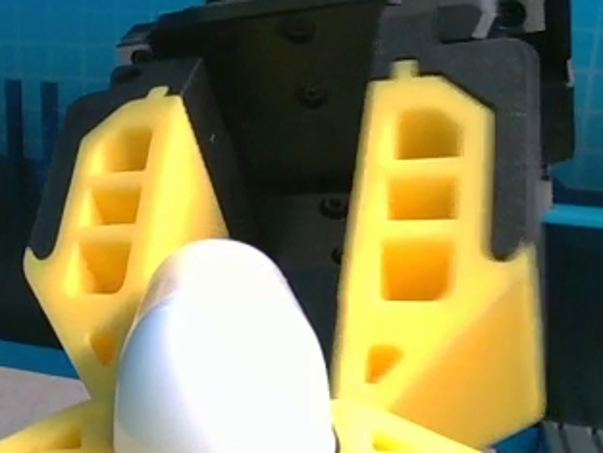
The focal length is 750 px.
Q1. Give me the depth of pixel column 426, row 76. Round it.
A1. Approx. 0.13m.

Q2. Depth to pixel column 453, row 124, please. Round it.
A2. Approx. 0.12m.

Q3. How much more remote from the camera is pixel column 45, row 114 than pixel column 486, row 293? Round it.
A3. Approx. 0.66m.

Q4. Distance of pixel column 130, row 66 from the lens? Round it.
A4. Approx. 0.15m.

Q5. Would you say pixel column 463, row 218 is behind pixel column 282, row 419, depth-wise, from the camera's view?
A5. Yes.

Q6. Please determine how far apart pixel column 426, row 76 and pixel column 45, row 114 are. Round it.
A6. Approx. 0.71m.

